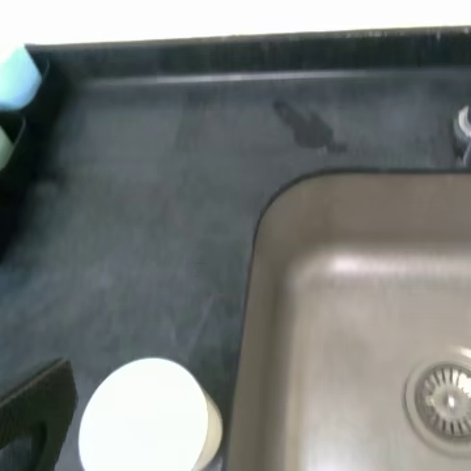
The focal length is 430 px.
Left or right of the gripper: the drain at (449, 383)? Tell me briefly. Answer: Right.
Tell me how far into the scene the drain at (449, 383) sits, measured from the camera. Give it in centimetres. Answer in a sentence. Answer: That's 46.7 centimeters.
